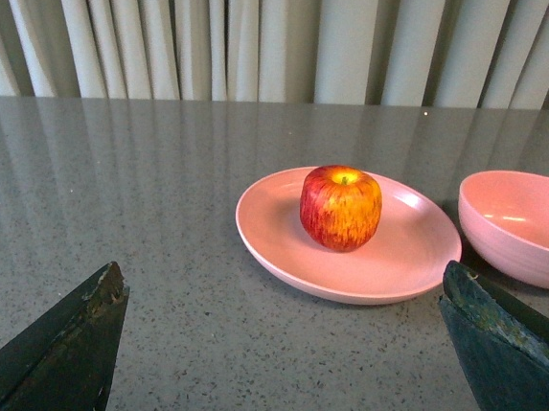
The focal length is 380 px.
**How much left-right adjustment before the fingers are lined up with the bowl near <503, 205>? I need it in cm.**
Maybe 24.9cm to the right.

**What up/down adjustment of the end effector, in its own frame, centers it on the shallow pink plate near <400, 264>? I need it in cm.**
It's 15.1cm down.

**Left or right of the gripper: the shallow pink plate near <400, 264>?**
Right, no doubt.

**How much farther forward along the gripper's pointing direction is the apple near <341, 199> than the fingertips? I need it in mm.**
182mm.

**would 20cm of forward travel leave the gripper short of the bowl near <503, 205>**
Yes

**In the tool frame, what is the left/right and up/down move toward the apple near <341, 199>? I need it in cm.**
You'd move 7.1cm to the right and 9.3cm down.

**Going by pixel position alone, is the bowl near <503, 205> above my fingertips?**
Yes.

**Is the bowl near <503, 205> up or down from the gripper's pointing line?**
It's down.

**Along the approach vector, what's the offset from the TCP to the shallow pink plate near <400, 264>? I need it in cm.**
17.1cm from the fingertips.

